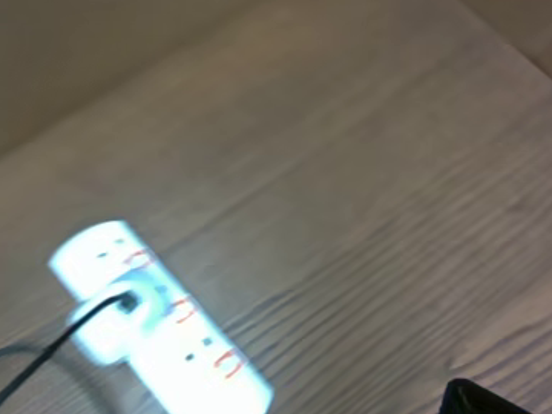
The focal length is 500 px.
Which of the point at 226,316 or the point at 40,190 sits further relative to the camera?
the point at 40,190

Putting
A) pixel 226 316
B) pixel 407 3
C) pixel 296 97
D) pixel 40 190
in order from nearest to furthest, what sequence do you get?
1. pixel 226 316
2. pixel 40 190
3. pixel 296 97
4. pixel 407 3

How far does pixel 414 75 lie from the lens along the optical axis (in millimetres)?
497

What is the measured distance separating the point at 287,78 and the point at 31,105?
0.784ft

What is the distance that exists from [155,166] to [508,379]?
33.4 cm

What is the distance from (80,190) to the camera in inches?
17.05

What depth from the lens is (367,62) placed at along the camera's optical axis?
19.64 inches

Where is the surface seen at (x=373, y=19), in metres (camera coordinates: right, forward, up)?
(0.094, 0.518, 0.186)

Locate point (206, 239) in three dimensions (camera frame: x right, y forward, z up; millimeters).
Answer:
(-61, 425, -29)

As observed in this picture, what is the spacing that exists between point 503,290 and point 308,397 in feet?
0.591

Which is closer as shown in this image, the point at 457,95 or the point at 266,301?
the point at 266,301

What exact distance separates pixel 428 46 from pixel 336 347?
0.302 meters

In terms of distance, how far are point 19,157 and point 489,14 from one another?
47.1cm

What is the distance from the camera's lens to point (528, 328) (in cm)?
42.0

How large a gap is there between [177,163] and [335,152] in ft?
0.469

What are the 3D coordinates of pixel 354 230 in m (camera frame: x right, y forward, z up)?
(0.065, 0.438, -0.021)

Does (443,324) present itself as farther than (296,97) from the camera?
No

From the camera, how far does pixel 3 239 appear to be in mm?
412

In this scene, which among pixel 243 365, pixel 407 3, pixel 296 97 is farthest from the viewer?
pixel 407 3

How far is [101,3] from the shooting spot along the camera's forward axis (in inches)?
15.16

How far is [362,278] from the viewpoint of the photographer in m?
0.424

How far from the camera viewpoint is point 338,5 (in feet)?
1.711

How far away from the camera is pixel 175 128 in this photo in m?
0.461
